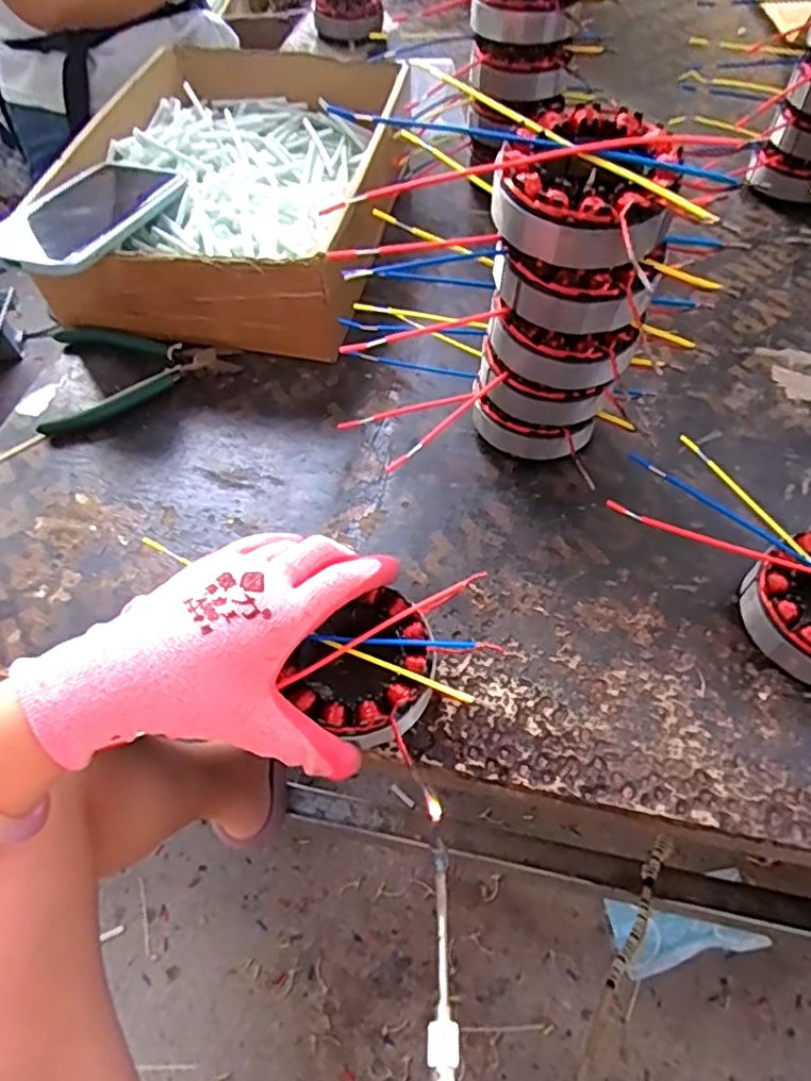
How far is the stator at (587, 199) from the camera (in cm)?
32.0
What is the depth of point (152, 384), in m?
0.51
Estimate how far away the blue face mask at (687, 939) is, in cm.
75.3
